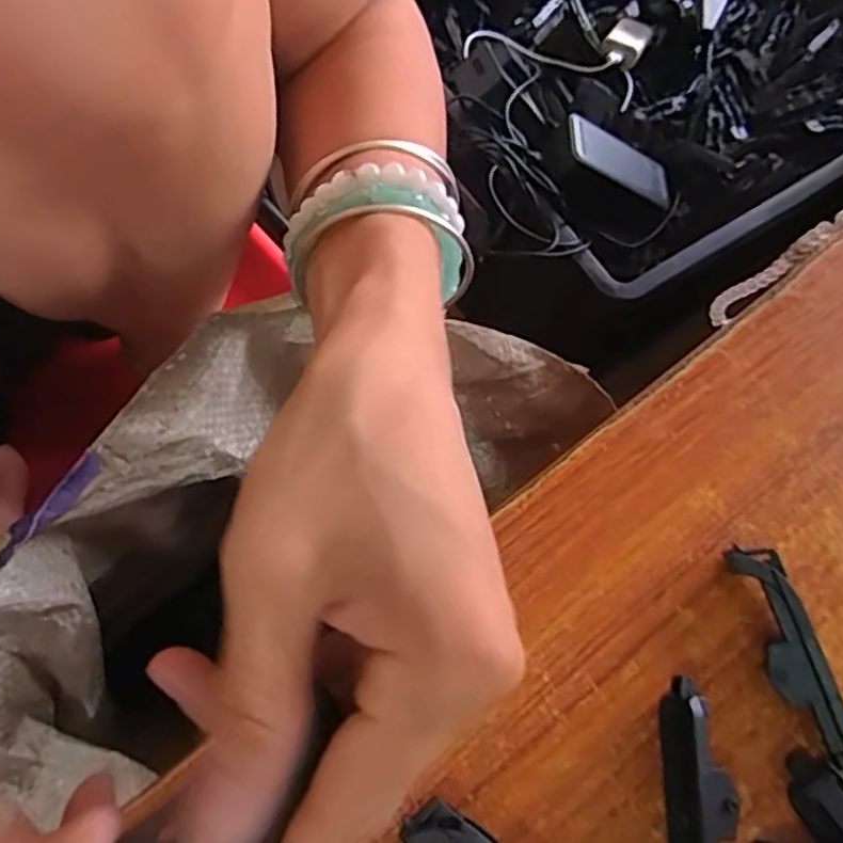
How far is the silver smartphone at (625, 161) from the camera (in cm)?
63.9
